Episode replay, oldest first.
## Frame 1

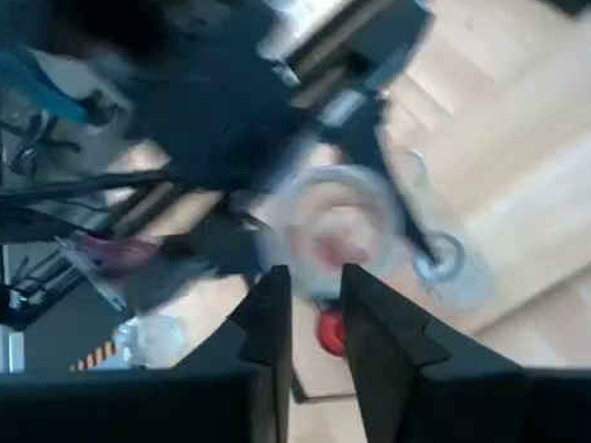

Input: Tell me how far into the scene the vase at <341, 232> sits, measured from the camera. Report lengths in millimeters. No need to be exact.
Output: approximately 189 mm
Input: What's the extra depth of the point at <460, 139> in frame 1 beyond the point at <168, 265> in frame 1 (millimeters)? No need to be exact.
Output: approximately 272 mm
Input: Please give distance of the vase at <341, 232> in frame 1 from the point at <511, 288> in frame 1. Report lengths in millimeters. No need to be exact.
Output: approximately 264 mm
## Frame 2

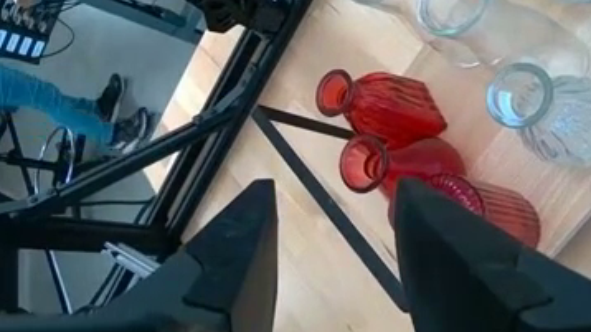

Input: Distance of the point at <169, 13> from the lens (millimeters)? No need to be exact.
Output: approximately 2019 mm
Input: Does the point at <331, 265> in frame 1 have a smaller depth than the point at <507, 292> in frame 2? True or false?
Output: false
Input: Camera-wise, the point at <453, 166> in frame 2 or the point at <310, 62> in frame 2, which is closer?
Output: the point at <453, 166> in frame 2
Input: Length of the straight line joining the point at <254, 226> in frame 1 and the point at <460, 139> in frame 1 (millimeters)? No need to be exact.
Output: approximately 343 mm
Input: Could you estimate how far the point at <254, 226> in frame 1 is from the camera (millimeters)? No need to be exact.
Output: approximately 178 mm
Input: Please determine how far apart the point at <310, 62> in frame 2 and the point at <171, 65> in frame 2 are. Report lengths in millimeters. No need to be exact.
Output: approximately 1846 mm
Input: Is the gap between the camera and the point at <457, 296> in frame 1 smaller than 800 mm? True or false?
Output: true
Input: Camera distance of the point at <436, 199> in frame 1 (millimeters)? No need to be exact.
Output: approximately 441 mm
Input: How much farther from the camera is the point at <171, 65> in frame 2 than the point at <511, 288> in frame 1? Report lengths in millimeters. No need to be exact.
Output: 1989 mm
